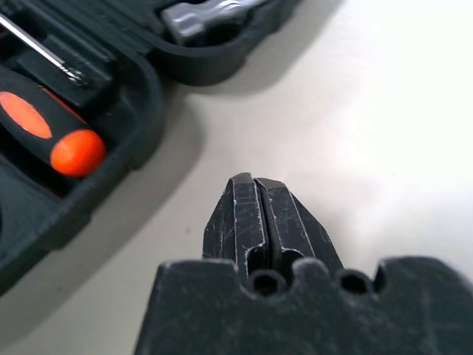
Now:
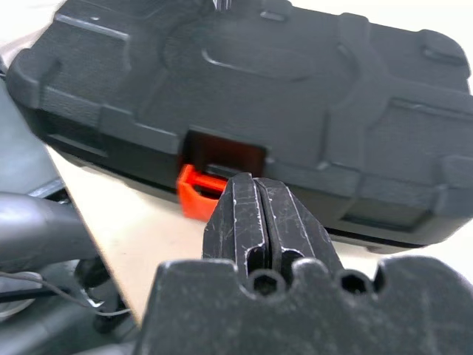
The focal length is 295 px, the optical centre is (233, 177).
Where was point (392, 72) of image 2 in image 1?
out of view
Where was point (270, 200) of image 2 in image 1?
on the gripper
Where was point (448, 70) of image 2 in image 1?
out of view
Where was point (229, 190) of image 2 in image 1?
on the gripper
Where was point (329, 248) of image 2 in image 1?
on the gripper
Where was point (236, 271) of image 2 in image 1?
on the gripper
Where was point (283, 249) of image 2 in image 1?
on the gripper
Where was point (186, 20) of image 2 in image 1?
out of view
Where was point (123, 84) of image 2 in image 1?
out of view
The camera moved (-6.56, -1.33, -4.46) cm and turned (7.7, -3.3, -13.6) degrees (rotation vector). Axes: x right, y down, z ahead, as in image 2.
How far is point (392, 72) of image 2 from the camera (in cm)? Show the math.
Match in image 1: out of view, so can't triangulate
Depth ≈ 15.5 cm
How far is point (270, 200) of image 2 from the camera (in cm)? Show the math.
Match in image 1: it moves with the camera, so can't triangulate
Depth ≈ 7.7 cm
